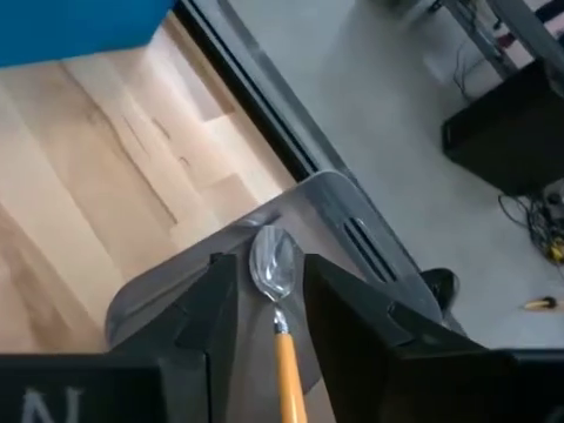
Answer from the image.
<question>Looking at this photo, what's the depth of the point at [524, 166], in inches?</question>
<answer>87.8 in</answer>
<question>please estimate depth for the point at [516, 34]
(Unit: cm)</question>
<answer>225.5 cm</answer>
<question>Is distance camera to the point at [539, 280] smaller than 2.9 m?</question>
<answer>Yes</answer>
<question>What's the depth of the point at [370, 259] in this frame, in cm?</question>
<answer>29.7 cm</answer>
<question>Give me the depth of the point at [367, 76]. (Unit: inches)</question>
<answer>86.1 in</answer>
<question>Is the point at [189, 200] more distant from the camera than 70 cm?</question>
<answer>No</answer>
